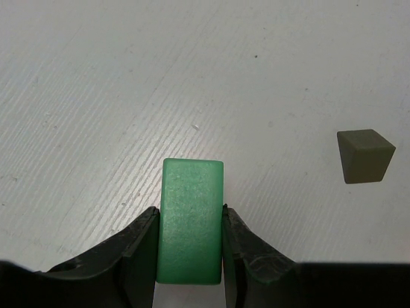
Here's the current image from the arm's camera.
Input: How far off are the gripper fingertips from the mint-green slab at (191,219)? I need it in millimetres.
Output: 12 mm
